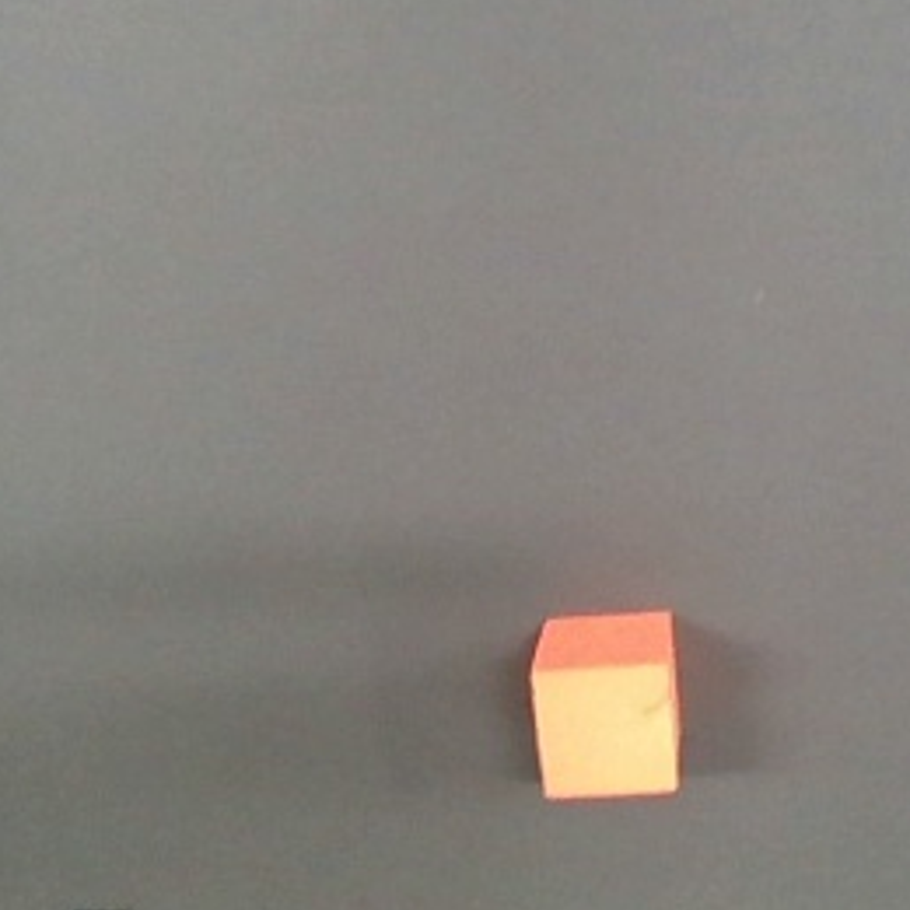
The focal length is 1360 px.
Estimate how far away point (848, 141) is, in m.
0.585
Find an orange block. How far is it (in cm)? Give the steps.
Pixel: (603, 670)
Edges: (607, 617), (607, 796)
Size in pixels = 796 - 617 = 179 px
Actual size: about 8.3 cm
Depth = focal length * actual size / size in pixels = 1360 * 8.3 / 179 = 63.1 cm
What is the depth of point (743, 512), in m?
0.635
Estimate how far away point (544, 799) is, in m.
0.684
